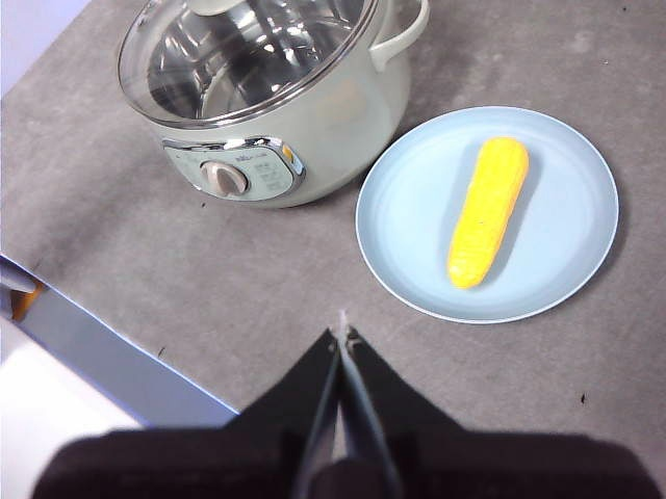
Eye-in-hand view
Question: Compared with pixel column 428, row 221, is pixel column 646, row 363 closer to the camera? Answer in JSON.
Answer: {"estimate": true}

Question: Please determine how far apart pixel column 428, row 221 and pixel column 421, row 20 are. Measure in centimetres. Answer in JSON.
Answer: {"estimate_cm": 15.7}

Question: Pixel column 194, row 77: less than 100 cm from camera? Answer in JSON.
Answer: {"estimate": true}

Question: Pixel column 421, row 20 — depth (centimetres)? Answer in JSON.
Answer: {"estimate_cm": 34.7}

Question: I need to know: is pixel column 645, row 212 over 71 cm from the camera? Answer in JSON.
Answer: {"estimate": false}

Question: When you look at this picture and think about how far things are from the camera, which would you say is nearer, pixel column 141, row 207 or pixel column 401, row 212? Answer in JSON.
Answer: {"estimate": "pixel column 401, row 212"}

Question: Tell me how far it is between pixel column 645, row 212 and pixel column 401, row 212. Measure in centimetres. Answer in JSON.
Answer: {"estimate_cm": 18.7}

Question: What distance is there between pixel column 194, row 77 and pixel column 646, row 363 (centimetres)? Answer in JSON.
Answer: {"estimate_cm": 45.4}

